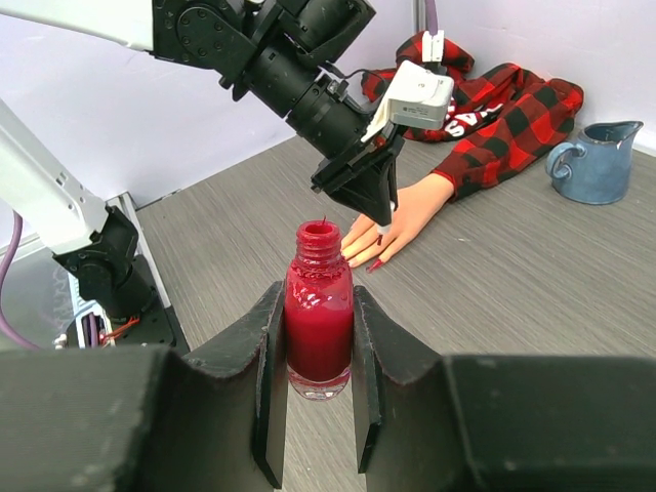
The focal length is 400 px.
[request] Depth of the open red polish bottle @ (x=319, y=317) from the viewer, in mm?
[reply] 108 mm
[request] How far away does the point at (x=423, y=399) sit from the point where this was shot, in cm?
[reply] 4.4 cm
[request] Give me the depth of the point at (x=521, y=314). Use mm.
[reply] 447 mm
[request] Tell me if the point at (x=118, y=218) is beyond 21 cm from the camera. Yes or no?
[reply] Yes
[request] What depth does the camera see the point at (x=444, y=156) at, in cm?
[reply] 67.9 cm
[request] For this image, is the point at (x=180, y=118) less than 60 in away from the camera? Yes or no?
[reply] Yes
